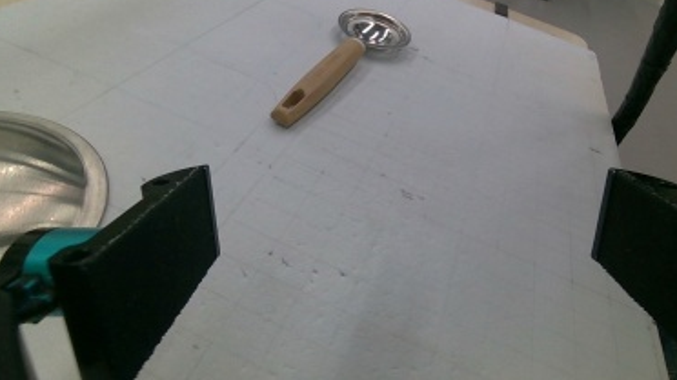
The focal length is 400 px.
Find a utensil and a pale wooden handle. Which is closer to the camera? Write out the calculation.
Utensil: pixel (375, 31), depth ≈ 38.9 cm
Pale wooden handle: pixel (319, 82), depth ≈ 30.0 cm
Compare the depths: 30.0 < 38.9
Answer: pale wooden handle
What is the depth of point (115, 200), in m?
0.21
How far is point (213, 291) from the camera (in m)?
0.19
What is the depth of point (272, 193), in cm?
23.8
